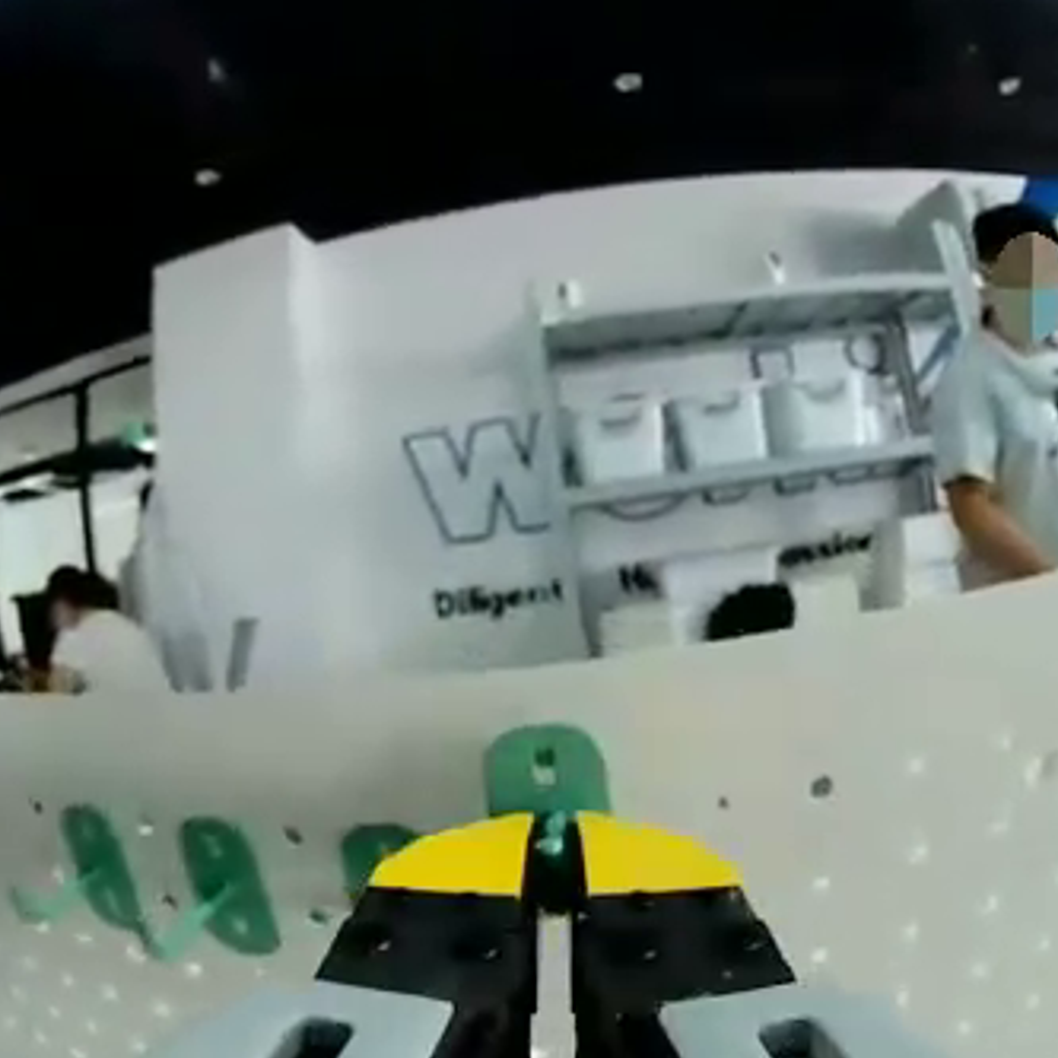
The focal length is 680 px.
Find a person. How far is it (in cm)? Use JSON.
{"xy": [1021, 433], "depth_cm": 108.3}
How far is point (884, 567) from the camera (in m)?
2.18
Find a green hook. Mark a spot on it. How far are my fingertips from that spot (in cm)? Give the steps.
Where the fingertips would meet: at (608, 779), depth ≈ 12.8 cm
Green hook: at (548, 773), depth ≈ 12.7 cm
Forward = object depth - fingertip depth = 12.7 - 12.8 = -0.1 cm
Right of the fingertips ≈ -1.2 cm
Down from the fingertips ≈ -0.2 cm
Straight-line distance = √(forward² + right² + down²) = √((-0.1)² + (-1.2)² + (-0.2)²) = 1.2 cm
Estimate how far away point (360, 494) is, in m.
2.71
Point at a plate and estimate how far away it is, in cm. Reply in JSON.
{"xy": [922, 799], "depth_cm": 13.7}
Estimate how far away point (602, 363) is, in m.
2.60
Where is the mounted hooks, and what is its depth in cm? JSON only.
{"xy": [217, 881], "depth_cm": 14.9}
